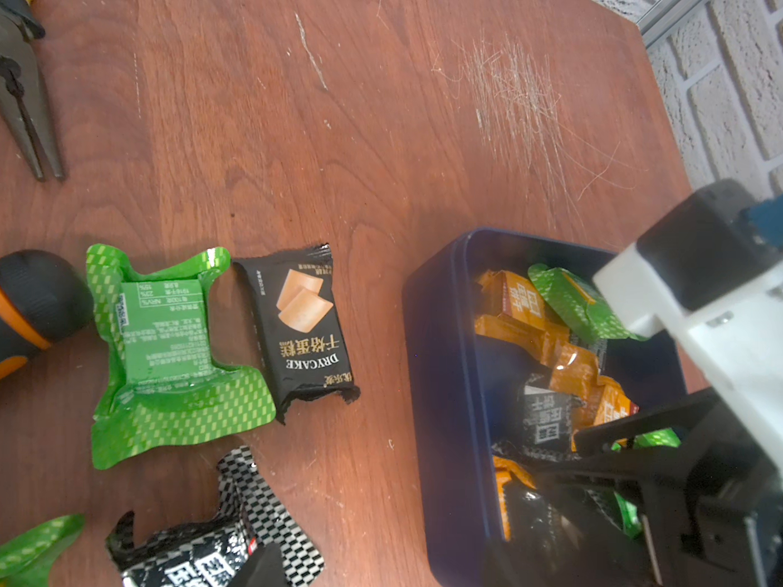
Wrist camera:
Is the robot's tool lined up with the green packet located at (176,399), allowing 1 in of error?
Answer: no
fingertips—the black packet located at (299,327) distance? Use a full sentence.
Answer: The black packet located at (299,327) lies roughly 4.7 in from the fingertips.
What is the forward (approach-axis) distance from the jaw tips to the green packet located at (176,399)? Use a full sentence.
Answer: Along the gripper's pointing direction, the green packet located at (176,399) lies ahead of the fingertips by 2.6 in.
